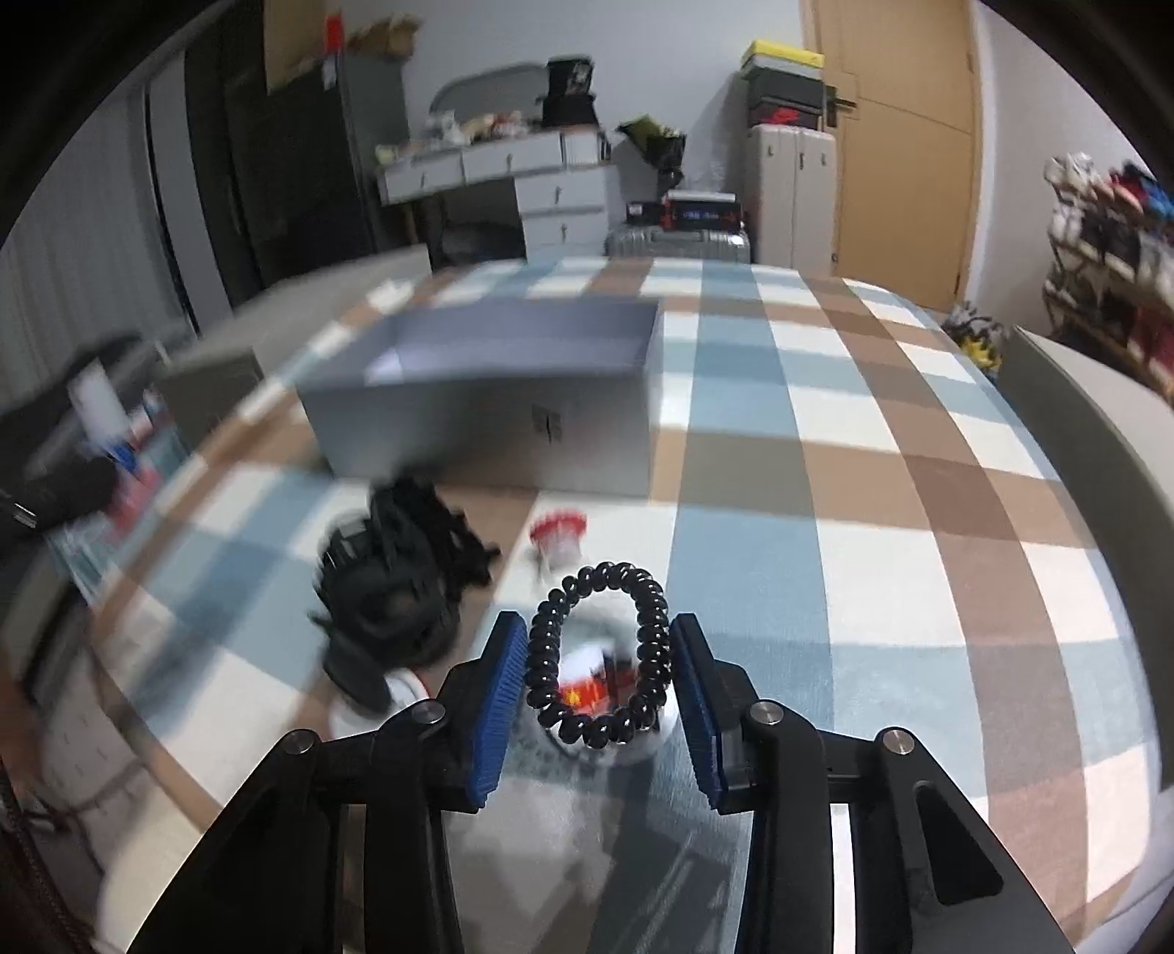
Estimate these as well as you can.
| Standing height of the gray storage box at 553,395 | 6 centimetres |
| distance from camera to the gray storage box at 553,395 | 17 centimetres |
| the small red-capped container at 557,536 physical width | 2 centimetres |
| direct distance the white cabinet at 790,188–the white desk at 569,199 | 79 centimetres |
